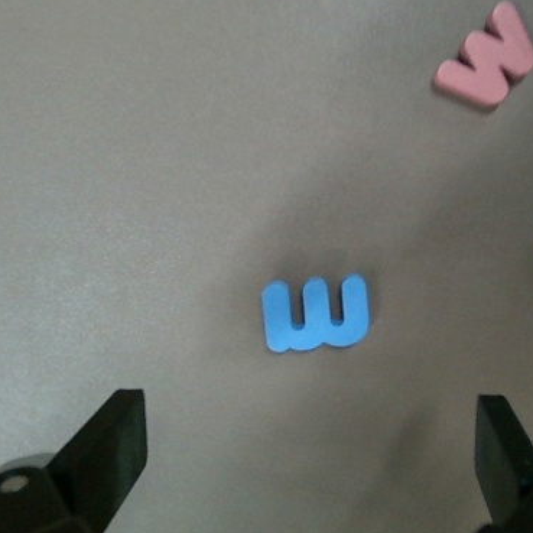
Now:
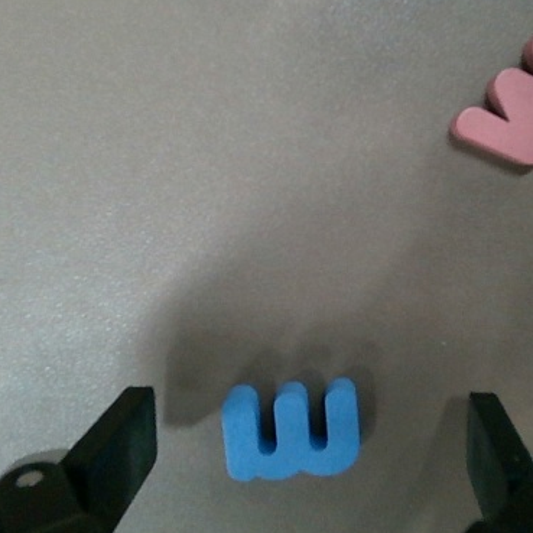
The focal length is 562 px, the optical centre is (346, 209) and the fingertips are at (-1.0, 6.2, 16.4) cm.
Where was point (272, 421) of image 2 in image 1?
[301, 305]
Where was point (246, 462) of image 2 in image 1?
[281, 337]
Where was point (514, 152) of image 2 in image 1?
[481, 95]
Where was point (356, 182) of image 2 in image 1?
[361, 121]
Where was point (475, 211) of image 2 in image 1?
[453, 142]
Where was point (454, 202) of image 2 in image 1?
[436, 136]
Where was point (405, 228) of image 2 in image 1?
[400, 156]
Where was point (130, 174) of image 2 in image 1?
[188, 117]
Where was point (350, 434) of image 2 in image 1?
[362, 313]
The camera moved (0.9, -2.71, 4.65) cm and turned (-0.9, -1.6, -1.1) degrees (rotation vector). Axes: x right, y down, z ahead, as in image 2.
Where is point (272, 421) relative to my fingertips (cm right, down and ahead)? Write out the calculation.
Match in image 1: (301, 305)
Lens distortion: small
Without the rotation = (301, 305) rotated by (0.9, 1.6, 1.1) degrees = (315, 295)
Parallax in y = 295 − 421 = -126 px
Pixels from centre = 295 − 209 = 86 px
Depth = (focal length × move down − pixels from centre × move ahead) ÷ parallax = (562 × (-2.71) − 86 × 4.65) ÷ (-126) = (-1523.02 − 399.9) ÷ (-126) = -1922.92 ÷ (-126) = 15.3 cm
Right of the camera = (x − centre x) × depth ÷ focal length = (272 − 346) × 15.3 ÷ 562 = -2.0 cm
Down from the camera = (y − centre y) × depth ÷ focal length = (421 − 209) × 15.3 ÷ 562 = 5.8 cm
From the fingertips = (right, down, depth) − fingertips = (-2.0, 5.8, 15.3) − (-1.0, 6.2, 16.4) = (-1.0, -0.4, -1.1) cm
Between the fingers? yes
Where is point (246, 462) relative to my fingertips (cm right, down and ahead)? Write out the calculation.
Match in image 1: (281, 337)
Lens distortion: small
Without the rotation = (281, 337) rotated by (0.9, 1.6, 1.1) degrees = (295, 326)
Parallax in y = 326 − 462 = -136 px
Pixels from centre = 326 − 209 = 117 px
Depth = (focal length × move down − pixels from centre × move ahead) ÷ parallax = (562 × (-2.71) − 117 × 4.65) ÷ (-136) = (-1523.02 − 544.05) ÷ (-136) = -2067.07 ÷ (-136) = 15.2 cm
Right of the camera = (x − centre x) × depth ÷ focal length = (246 − 346) × 15.2 ÷ 562 = -2.7 cm
Down from the camera = (y − centre y) × depth ÷ focal length = (462 − 209) × 15.2 ÷ 562 = 6.8 cm
From the fingertips = (right, down, depth) − fingertips = (-2.7, 6.8, 15.2) − (-1.0, 6.2, 16.4) = (-1.7, 0.6, -1.2) cm
Between the fingers? yes
